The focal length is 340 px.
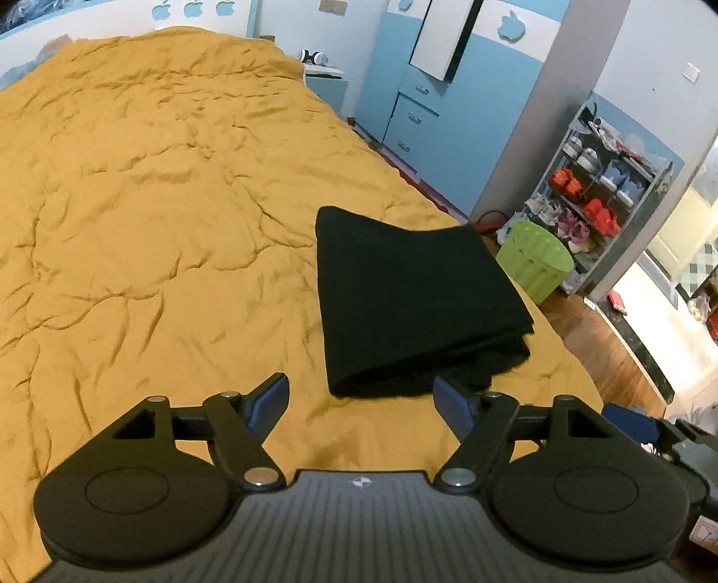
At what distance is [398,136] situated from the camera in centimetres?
173.1

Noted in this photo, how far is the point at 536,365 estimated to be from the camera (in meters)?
0.326

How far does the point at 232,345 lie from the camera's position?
27.6 centimetres

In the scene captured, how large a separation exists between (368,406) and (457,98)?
150.9 cm

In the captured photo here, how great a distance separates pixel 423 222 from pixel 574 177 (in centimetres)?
118.4

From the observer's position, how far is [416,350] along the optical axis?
0.285 meters

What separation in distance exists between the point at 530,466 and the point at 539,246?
1.333 meters

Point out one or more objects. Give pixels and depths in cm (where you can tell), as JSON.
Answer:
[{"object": "black pants", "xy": [413, 296]}, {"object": "yellow bedspread", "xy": [148, 215], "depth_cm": 36.8}]

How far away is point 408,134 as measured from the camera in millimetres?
1665

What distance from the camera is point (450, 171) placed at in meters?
1.495

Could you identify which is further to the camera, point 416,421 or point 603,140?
point 603,140

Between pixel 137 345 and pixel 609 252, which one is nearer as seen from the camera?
pixel 137 345

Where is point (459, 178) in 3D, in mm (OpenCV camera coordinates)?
(473, -568, 1468)

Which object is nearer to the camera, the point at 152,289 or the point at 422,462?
the point at 422,462

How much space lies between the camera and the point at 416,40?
4.466 feet

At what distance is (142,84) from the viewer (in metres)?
0.744

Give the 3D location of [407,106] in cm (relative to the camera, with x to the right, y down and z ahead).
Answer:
(25.9, -103.9, 159.3)

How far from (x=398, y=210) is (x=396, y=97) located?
153.4 centimetres
